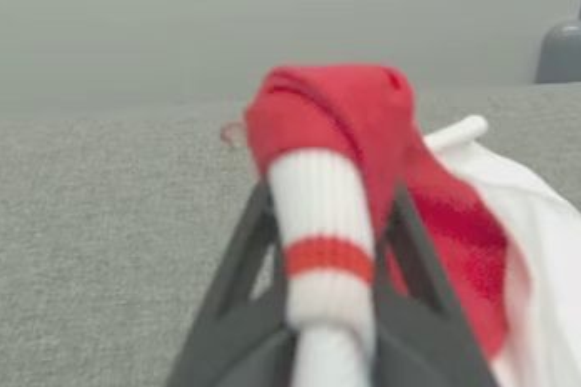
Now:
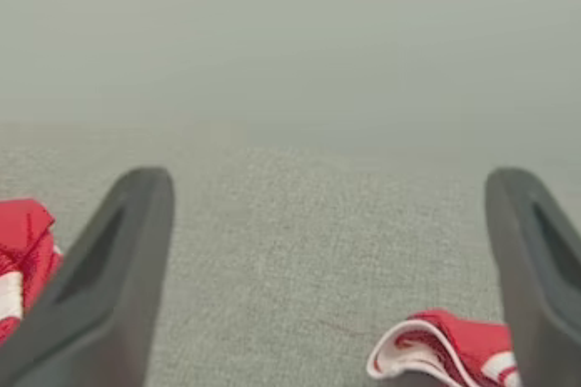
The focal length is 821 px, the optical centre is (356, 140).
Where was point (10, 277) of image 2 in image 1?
out of view
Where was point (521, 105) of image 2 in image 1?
out of view
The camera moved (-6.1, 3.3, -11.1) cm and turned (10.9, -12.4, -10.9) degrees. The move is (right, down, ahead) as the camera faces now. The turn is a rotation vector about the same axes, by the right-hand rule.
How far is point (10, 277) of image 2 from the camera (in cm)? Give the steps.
Match in image 1: out of view, so can't triangulate
Depth ≈ 27.9 cm
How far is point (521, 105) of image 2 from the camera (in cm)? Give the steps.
Match in image 1: out of view, so can't triangulate
Depth ≈ 71.2 cm
